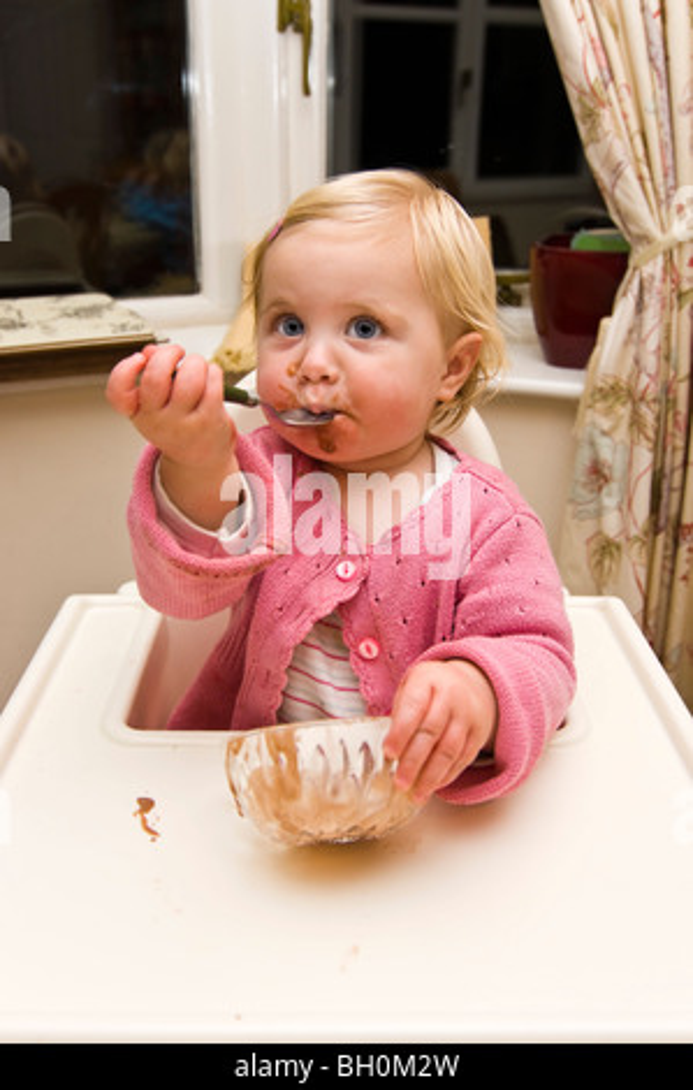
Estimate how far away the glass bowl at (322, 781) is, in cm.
57.9
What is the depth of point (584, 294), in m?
1.646
